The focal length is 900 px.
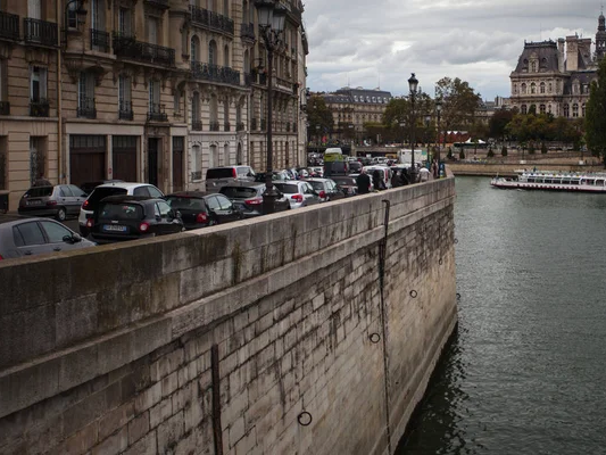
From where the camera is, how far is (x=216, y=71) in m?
47.9

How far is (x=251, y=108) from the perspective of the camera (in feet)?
193

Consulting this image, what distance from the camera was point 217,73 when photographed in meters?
48.2

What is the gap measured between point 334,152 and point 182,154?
25.2m

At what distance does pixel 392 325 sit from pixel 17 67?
1755 cm

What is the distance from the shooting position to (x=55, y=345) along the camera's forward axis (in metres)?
6.35

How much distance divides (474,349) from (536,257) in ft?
61.9

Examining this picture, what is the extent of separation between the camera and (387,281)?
17975 mm

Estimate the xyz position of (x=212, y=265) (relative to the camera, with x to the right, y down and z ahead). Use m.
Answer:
(-0.91, 0.38, 8.95)

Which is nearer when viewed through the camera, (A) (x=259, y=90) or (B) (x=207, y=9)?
(B) (x=207, y=9)

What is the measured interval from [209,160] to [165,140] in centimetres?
742

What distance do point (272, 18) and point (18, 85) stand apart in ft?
47.4

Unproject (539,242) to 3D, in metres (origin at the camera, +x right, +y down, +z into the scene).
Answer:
(12.90, 0.84, 48.83)

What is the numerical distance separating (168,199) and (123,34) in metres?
16.3

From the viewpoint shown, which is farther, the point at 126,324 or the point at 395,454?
the point at 395,454

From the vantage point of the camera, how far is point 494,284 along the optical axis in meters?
35.8

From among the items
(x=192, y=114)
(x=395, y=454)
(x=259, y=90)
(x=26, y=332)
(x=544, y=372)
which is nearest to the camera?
(x=26, y=332)

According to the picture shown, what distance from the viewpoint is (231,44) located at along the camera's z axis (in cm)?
5099

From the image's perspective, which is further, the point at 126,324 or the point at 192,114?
the point at 192,114

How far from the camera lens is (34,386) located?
5999 millimetres

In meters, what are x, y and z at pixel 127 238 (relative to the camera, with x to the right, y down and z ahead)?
(-3.47, 0.21, 17.79)

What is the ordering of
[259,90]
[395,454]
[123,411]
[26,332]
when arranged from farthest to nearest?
[259,90] → [395,454] → [123,411] → [26,332]

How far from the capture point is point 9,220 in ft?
41.9
